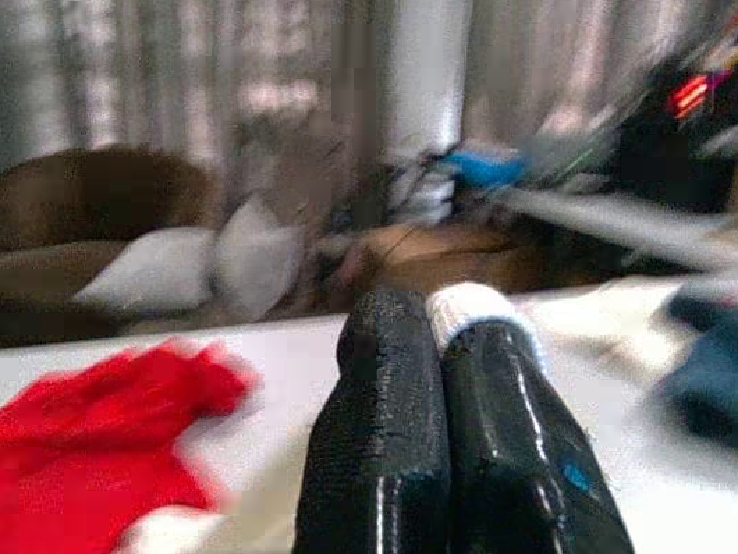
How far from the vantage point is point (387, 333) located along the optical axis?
79 millimetres

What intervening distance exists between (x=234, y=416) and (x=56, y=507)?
193mm

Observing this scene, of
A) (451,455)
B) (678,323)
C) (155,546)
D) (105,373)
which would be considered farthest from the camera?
(678,323)

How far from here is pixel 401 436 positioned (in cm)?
6.2

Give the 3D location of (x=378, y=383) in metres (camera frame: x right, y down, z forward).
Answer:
(0.001, 0.013, 0.068)

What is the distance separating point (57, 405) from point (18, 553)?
14.5 centimetres

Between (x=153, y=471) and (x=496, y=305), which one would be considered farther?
(x=153, y=471)

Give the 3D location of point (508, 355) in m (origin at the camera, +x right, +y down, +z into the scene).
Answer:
(0.019, 0.011, 0.075)

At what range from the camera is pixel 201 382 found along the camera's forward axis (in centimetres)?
47.4

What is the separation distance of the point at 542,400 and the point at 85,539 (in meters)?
0.35

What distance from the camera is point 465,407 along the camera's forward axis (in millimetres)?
68

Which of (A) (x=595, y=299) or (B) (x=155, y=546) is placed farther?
(A) (x=595, y=299)

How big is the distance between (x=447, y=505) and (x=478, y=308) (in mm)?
33

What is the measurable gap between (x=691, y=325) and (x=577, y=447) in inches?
27.08

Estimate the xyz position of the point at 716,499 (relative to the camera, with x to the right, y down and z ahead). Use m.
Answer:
(0.273, 0.175, 0.440)

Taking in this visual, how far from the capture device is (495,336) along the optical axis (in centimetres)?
8.0

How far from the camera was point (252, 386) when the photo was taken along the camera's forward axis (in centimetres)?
52.5

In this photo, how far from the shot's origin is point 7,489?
0.37m

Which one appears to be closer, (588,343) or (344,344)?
(344,344)

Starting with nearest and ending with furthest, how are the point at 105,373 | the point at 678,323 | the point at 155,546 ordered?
the point at 155,546, the point at 105,373, the point at 678,323

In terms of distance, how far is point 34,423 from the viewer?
1.391ft

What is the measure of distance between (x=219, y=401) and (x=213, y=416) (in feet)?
0.17

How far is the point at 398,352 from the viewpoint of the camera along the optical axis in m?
0.07
